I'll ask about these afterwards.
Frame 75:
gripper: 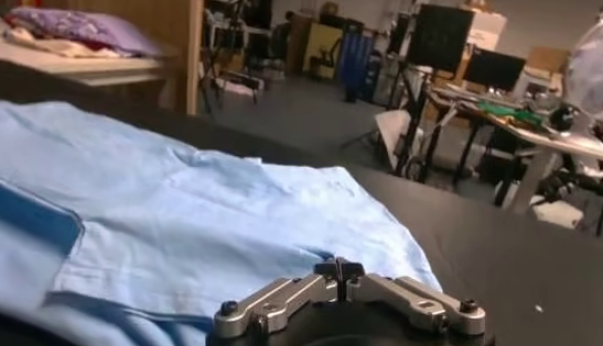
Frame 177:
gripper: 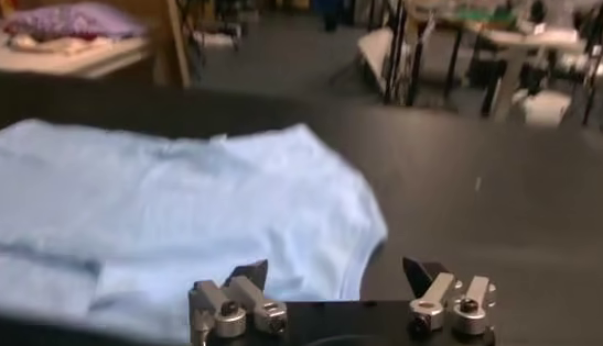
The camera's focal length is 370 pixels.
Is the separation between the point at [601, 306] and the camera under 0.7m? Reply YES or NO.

YES

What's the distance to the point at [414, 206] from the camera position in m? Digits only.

0.48

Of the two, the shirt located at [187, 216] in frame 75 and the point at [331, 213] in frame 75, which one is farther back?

point at [331, 213] in frame 75

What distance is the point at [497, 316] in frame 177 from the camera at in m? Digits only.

0.32

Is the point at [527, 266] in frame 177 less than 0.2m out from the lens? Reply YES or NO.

NO

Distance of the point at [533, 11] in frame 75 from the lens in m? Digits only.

5.88

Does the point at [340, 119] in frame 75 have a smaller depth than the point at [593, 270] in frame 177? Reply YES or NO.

NO

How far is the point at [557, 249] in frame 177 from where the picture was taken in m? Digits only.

0.40

